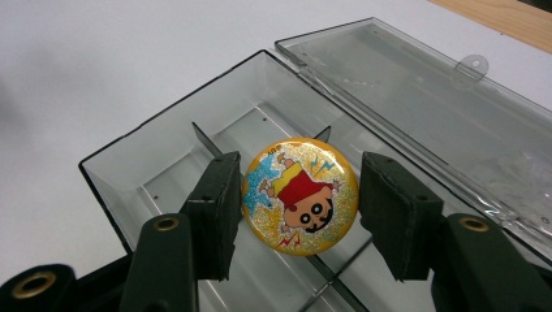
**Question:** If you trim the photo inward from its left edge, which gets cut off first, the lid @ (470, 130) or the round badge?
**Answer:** the round badge

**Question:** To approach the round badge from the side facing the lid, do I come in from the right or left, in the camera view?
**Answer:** right

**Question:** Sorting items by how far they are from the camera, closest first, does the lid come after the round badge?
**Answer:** yes

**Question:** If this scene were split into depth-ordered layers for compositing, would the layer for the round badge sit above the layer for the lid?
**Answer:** yes

